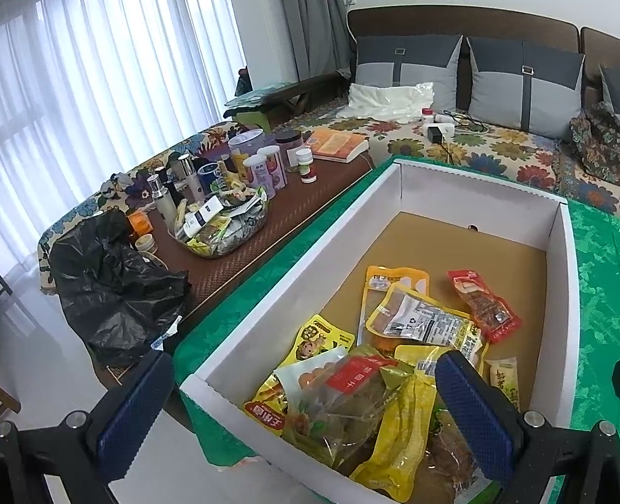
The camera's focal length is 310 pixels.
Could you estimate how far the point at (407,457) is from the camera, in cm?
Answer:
Approx. 21.2cm
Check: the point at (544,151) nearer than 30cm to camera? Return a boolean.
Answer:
False
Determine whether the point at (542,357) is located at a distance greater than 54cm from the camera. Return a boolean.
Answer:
False
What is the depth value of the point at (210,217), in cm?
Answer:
Approx. 65.5cm
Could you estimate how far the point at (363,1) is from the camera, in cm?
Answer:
Approx. 132.8cm
